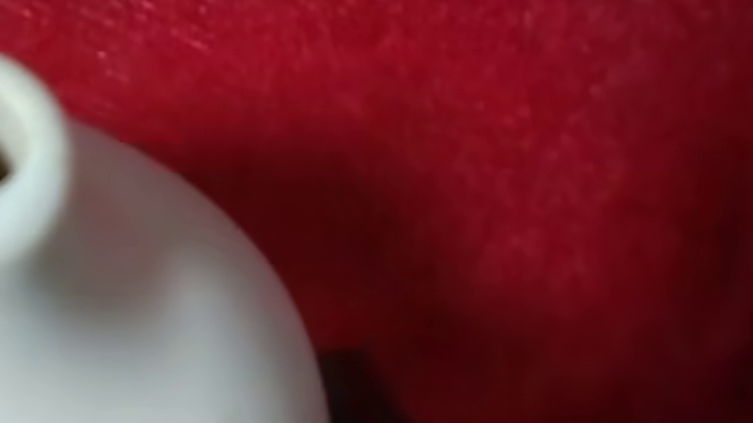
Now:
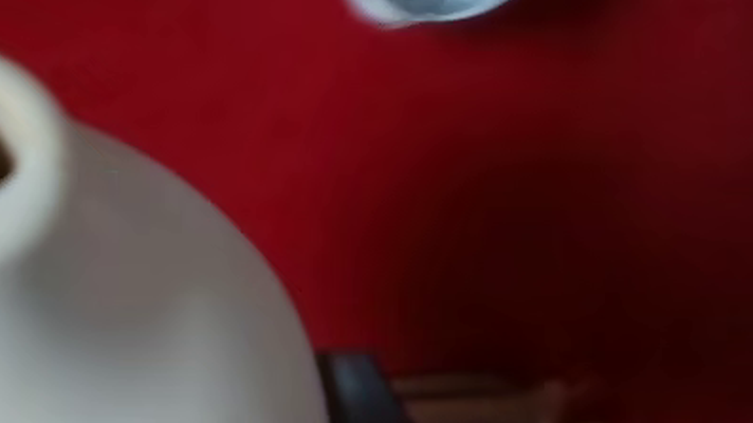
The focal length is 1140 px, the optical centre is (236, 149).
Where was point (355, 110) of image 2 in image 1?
out of view
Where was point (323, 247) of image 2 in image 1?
out of view
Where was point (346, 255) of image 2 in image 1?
out of view
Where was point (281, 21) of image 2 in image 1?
out of view
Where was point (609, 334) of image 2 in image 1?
out of view
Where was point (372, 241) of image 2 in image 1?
out of view
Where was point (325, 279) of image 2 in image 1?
out of view
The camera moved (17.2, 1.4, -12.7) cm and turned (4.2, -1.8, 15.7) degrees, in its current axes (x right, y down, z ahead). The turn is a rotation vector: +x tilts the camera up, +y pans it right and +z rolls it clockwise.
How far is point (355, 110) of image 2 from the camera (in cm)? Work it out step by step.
Same point in image 1: out of view, so can't triangulate
Depth ≈ 28.9 cm
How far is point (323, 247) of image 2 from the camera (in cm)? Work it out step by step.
Same point in image 1: out of view, so can't triangulate
Depth ≈ 29.8 cm
